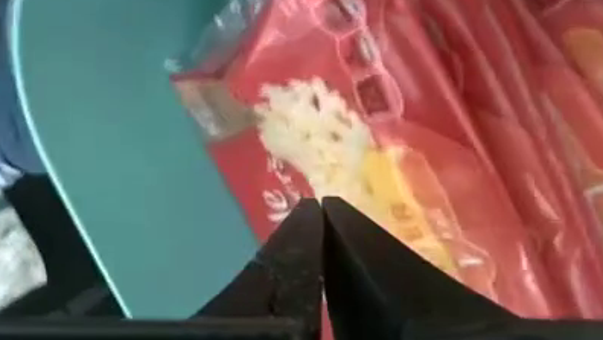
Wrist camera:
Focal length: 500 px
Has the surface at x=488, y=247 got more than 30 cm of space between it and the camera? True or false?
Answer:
False
